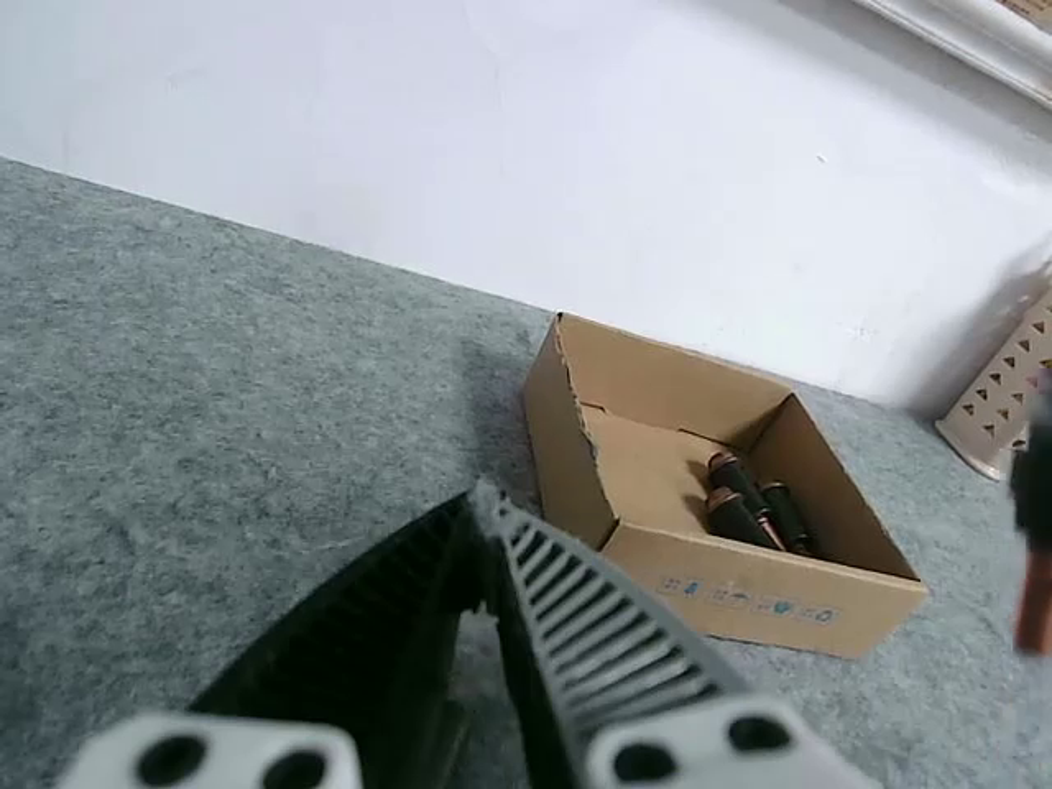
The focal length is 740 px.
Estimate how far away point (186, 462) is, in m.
0.275
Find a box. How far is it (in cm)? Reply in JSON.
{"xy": [630, 415], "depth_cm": 42.3}
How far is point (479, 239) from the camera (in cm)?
46.6
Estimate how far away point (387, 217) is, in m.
0.447
